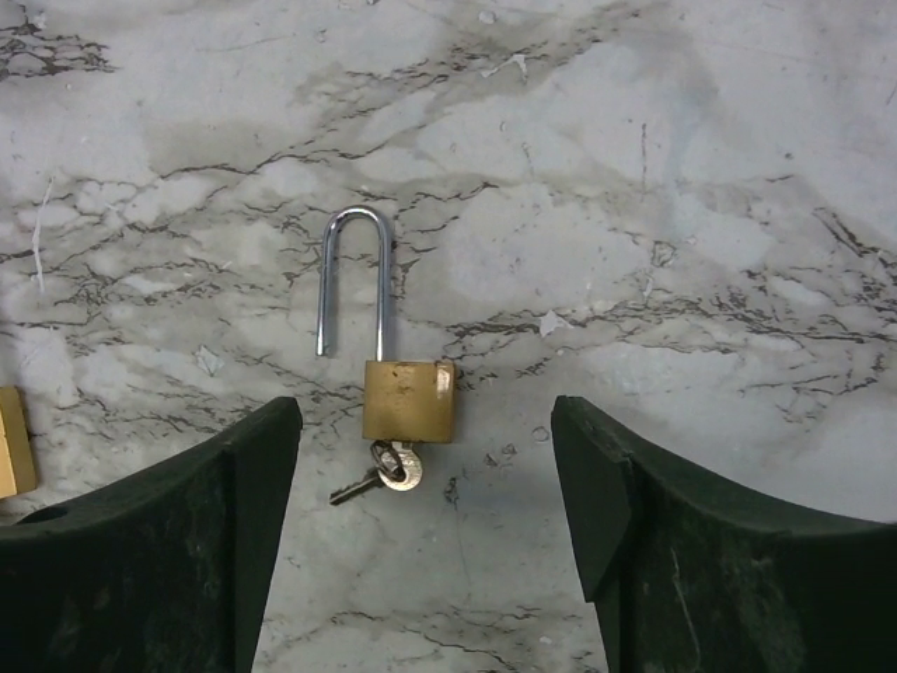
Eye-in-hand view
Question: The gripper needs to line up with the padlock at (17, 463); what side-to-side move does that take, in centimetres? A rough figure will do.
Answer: Just about 15 centimetres to the left.

